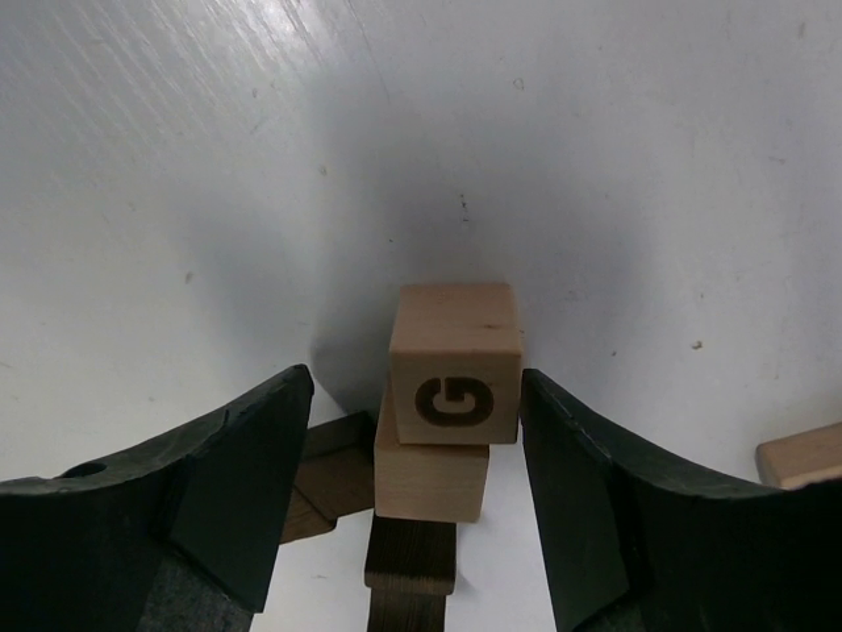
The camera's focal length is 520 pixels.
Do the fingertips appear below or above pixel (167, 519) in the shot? above
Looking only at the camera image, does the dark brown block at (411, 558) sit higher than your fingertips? no
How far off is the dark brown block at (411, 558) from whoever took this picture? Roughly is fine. 171 millimetres
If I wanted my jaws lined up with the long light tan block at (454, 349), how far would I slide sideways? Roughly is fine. right: 10 millimetres
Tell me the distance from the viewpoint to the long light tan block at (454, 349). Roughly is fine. 114 millimetres
